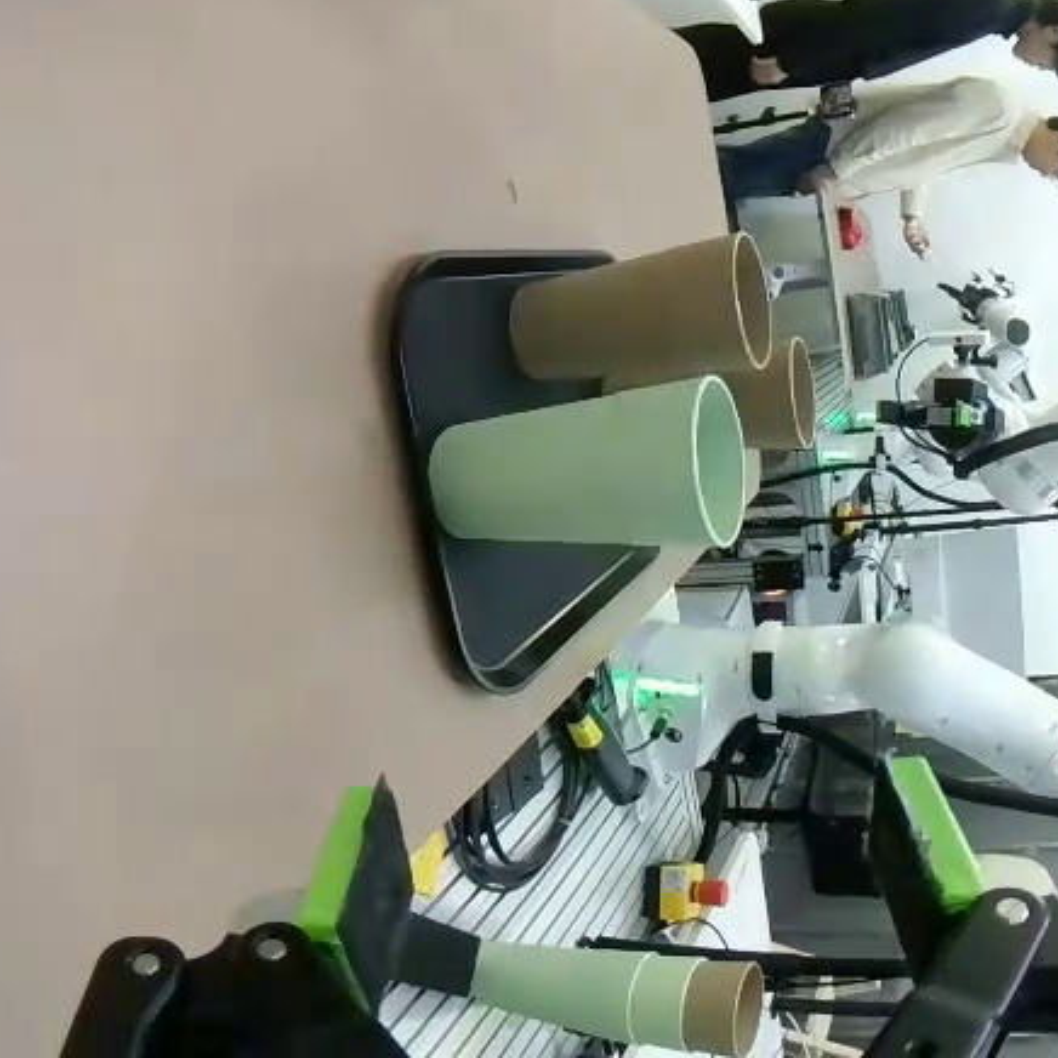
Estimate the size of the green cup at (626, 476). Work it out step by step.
Real size ~ 17.2 cm
Edges: (435, 508), (747, 456)
Apparent size = sqrt((747 - 435)**2 + (508 - 456)**2) = 316 px
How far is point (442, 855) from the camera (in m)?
0.66
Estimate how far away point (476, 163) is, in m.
0.54
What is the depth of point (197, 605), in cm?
32.1
